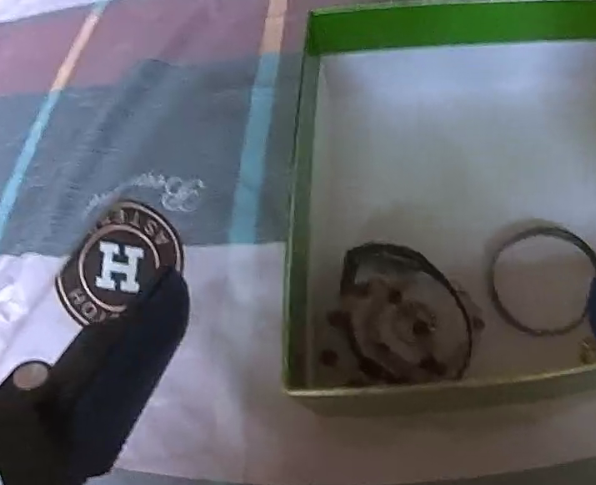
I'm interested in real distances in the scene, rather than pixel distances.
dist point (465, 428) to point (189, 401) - 13.6 cm.
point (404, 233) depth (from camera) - 27.4 cm.
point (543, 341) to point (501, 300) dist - 3.1 cm.
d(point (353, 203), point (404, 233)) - 3.5 cm.
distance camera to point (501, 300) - 24.6 cm.
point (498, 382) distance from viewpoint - 16.3 cm.
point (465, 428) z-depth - 22.3 cm.
